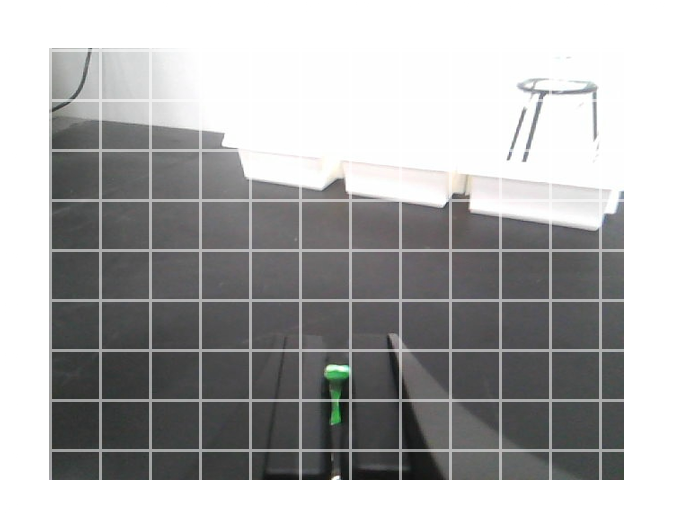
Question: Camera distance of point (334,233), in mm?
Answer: 483

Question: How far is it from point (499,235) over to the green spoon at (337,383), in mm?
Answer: 396

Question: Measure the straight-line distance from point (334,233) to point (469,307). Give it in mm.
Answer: 177

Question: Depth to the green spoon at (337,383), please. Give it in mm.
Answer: 103

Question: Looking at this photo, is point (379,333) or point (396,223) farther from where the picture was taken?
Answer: point (396,223)

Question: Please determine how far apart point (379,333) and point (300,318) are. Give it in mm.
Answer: 66

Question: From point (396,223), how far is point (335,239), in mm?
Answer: 75

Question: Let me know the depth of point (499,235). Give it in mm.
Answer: 459

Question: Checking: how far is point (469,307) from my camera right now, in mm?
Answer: 359

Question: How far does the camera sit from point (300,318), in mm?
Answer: 358

